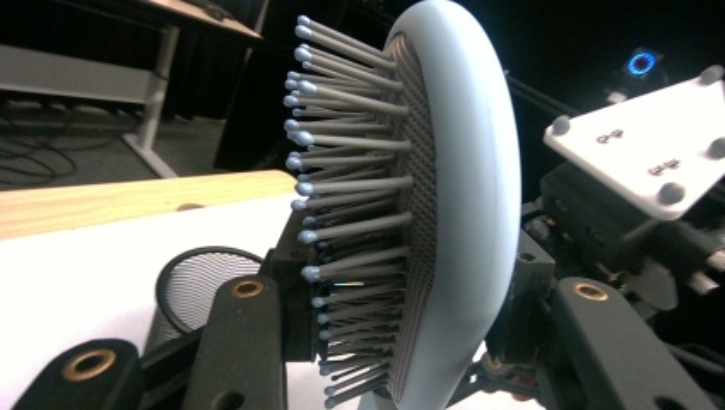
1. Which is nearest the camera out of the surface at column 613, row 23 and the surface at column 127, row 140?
surface at column 613, row 23
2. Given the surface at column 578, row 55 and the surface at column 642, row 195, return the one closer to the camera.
surface at column 642, row 195
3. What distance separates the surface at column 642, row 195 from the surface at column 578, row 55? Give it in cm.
124.1
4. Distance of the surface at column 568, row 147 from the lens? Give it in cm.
14.4
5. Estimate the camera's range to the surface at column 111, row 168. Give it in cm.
153.0
